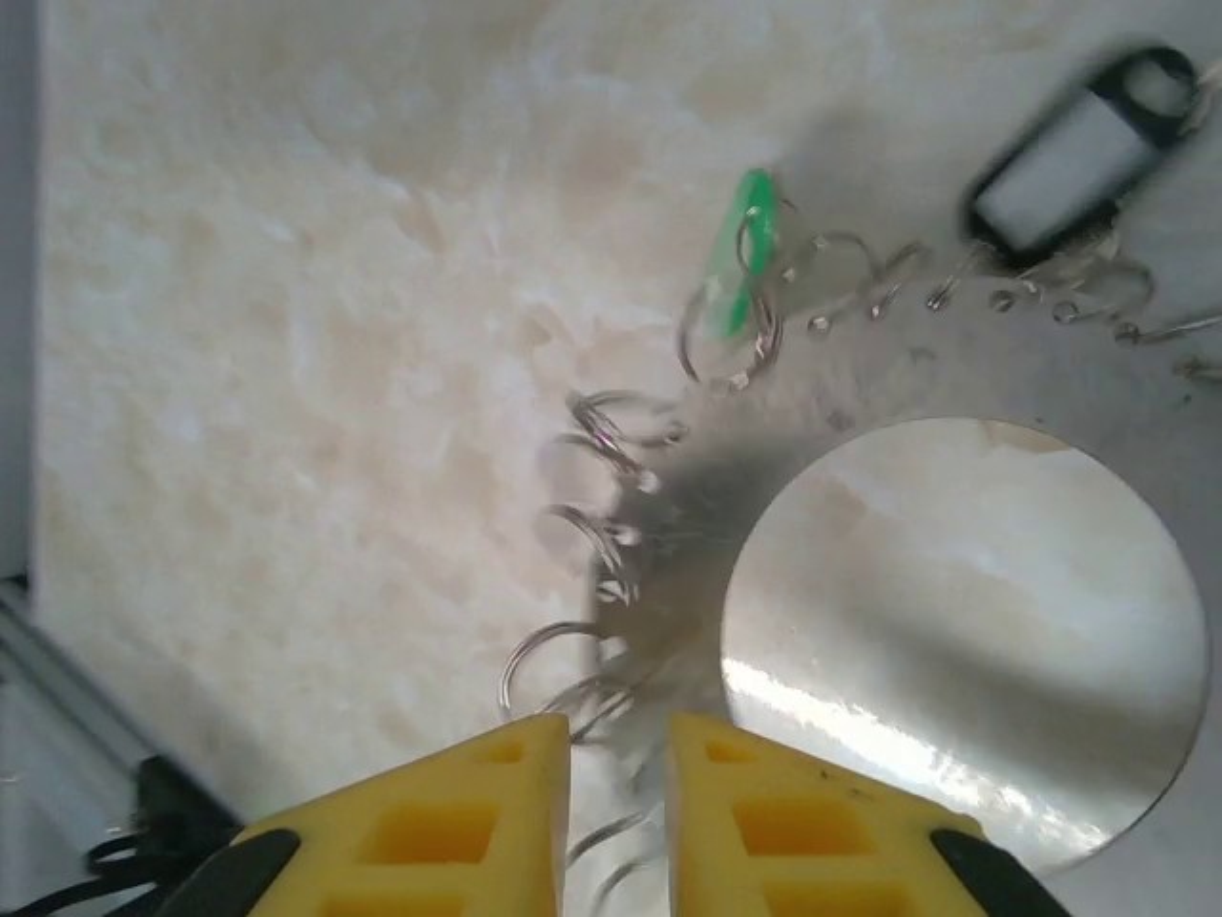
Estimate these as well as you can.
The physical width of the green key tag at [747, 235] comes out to 0.6 inches.
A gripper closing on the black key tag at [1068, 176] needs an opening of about 1.0 inches.
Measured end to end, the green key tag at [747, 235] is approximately 1.6 inches.
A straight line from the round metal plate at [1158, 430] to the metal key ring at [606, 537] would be 5.5 inches long.
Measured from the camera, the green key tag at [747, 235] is 7.7 inches away.
